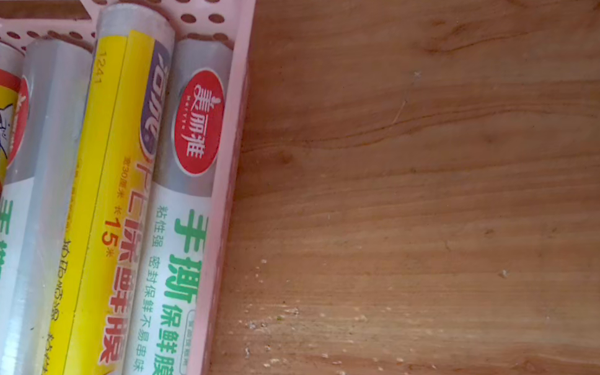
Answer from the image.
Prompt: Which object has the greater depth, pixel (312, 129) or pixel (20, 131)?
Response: Between pixel (312, 129) and pixel (20, 131), the greater distance from the camera belongs to pixel (312, 129).

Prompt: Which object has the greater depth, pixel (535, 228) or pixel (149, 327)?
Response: Between pixel (535, 228) and pixel (149, 327), the greater distance from the camera belongs to pixel (535, 228).

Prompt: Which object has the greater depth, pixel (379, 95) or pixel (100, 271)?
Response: Between pixel (379, 95) and pixel (100, 271), the greater distance from the camera belongs to pixel (379, 95).

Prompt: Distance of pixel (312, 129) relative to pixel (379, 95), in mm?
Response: The distance of pixel (379, 95) from pixel (312, 129) is about 41 mm.

